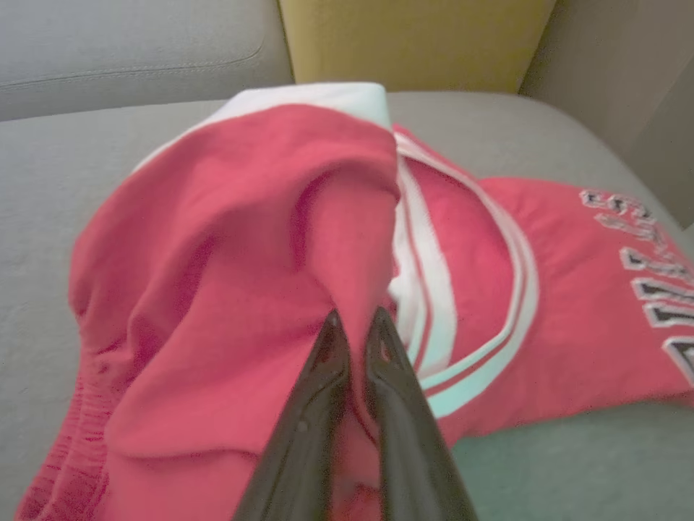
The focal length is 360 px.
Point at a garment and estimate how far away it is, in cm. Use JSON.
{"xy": [524, 348], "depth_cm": 17.0}
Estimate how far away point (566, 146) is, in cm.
34.0
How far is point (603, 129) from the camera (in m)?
0.390
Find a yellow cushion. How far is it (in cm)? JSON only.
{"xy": [408, 44], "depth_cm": 40.3}
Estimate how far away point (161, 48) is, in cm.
43.6
